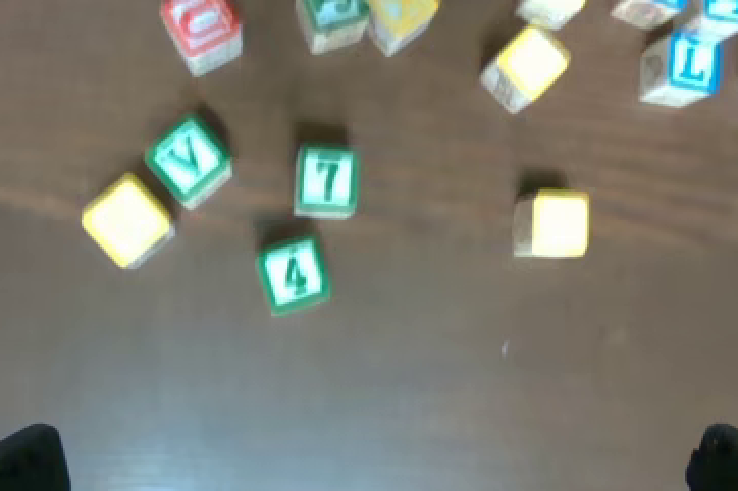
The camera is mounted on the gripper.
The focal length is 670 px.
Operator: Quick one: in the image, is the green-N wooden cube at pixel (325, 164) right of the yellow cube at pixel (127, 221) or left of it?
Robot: right
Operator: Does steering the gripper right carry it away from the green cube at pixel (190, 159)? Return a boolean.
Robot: True
